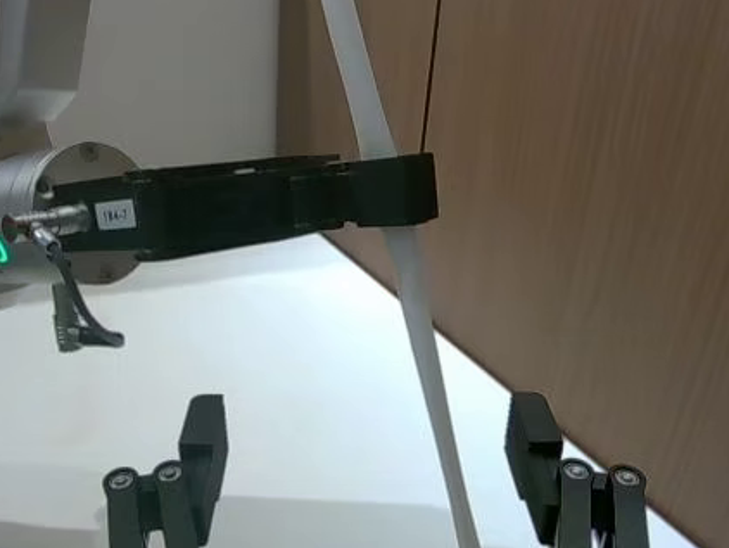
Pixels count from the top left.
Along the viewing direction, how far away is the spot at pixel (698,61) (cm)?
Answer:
Close to 41.5 cm.
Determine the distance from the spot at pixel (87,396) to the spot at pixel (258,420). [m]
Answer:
About 0.142 m.
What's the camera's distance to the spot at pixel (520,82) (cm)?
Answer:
Around 54.5 cm.
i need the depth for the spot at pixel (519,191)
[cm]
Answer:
Maybe 56.7 cm.
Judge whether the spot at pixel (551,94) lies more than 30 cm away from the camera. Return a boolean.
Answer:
True
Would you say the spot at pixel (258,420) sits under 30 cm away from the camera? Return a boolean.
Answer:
False
